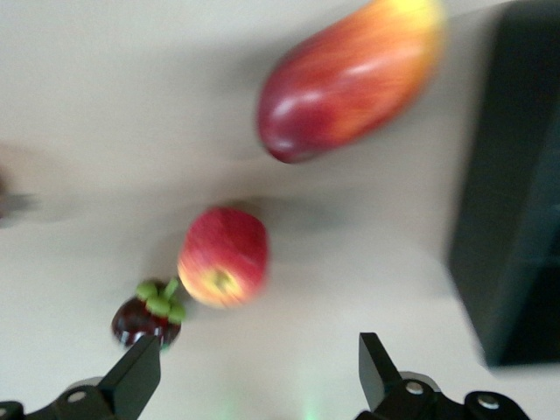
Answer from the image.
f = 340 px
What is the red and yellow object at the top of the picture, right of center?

A mango.

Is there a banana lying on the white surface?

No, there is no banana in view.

please estimate depth for the small dark mangosteen at 150,318
Answer in centimeters.

Somewhere near 30.6cm.

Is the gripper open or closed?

It is open.

